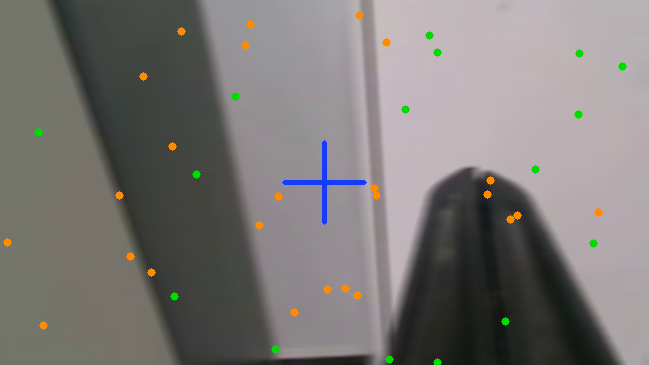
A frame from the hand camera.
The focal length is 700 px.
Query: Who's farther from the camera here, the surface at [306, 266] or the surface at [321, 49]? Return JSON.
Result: {"estimate": "surface at [306, 266]"}
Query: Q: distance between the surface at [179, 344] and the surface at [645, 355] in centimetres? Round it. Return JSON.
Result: {"estimate_cm": 40}
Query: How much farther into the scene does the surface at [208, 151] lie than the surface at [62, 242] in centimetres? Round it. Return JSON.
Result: {"estimate_cm": 17}
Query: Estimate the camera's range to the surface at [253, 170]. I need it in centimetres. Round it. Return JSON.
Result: {"estimate_cm": 80}
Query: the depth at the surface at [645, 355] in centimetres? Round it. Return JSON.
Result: {"estimate_cm": 58}
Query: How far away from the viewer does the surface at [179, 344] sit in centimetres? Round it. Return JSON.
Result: {"estimate_cm": 59}
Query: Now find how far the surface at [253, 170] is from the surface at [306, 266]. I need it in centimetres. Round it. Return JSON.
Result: {"estimate_cm": 16}
